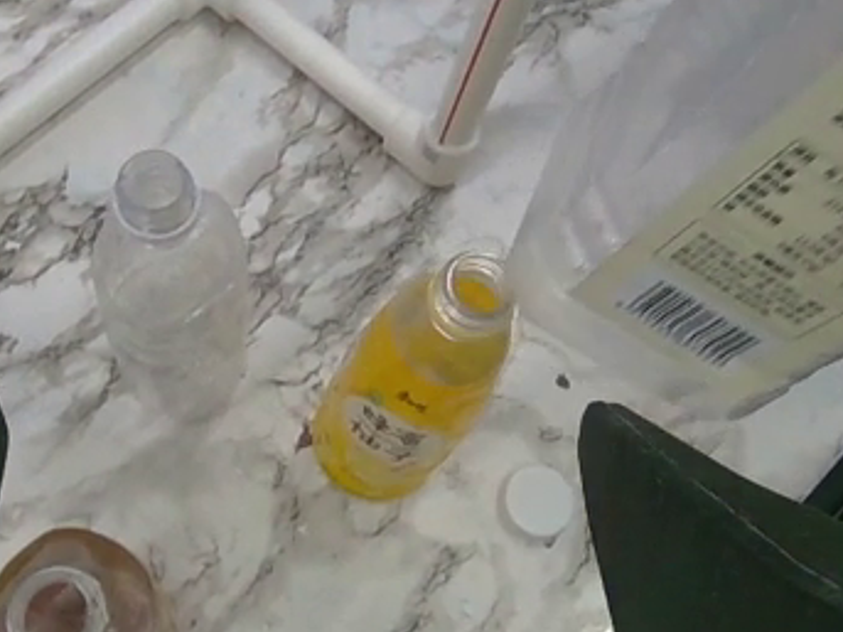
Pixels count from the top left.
side shift to align with the brown bottle at (72, 630) (centimetres) ... left 7.8
L/R of the white cap w.r.t. gripper ... right
approach-axis distance from fingertips to the white cap (centimetres) ... 17.0
the brown bottle at (72, 630) distance to camera (centimetres) ... 31.0
